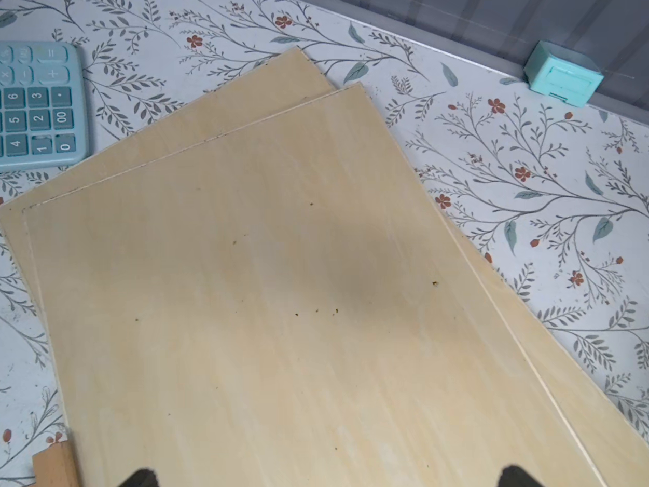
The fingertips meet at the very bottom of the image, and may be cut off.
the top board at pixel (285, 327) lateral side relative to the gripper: Left.
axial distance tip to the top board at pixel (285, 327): 14 cm.
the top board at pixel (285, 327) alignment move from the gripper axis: 3 cm left, 5 cm down.
